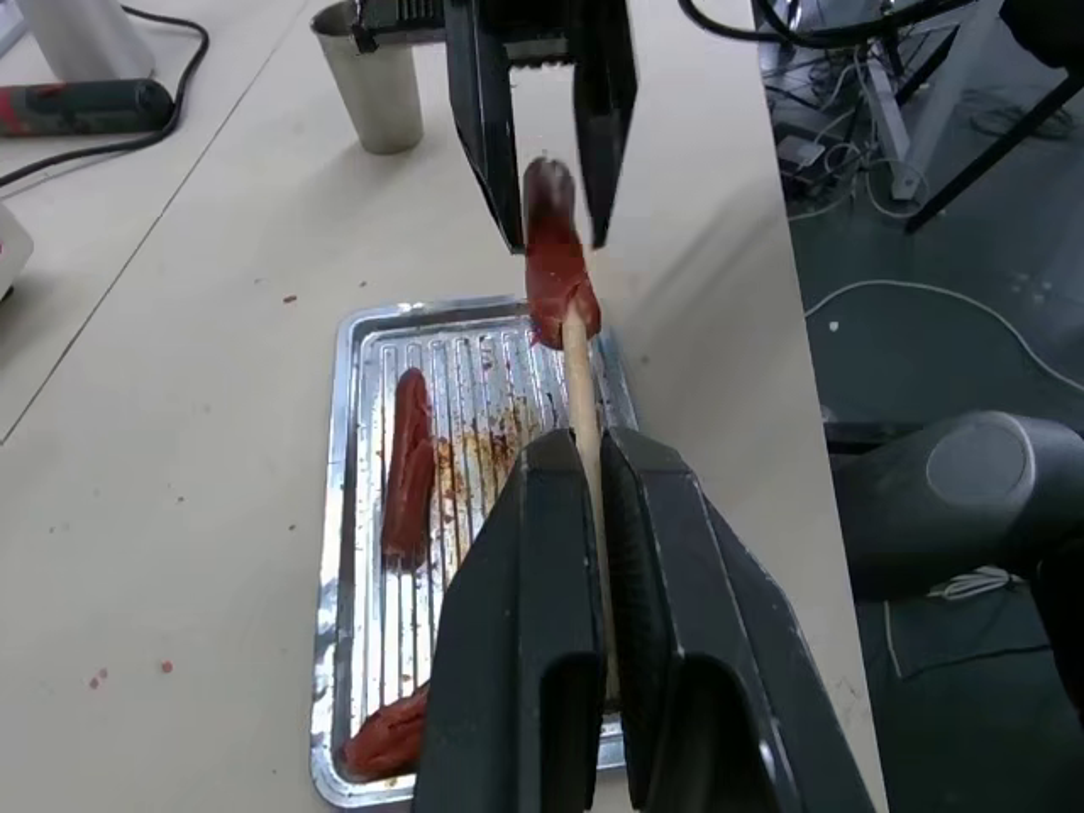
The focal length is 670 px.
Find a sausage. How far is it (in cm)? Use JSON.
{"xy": [403, 534], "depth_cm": 26.9}
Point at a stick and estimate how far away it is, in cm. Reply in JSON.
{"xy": [573, 331], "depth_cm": 13.4}
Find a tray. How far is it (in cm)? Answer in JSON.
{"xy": [495, 381], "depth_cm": 32.7}
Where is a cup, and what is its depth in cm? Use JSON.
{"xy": [378, 83], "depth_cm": 41.8}
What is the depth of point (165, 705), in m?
0.249
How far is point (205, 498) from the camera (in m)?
0.307
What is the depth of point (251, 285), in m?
0.393
